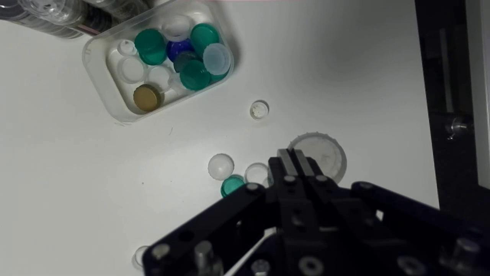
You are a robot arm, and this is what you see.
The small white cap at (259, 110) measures one inch across.
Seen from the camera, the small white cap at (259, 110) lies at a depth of sixteen inches.
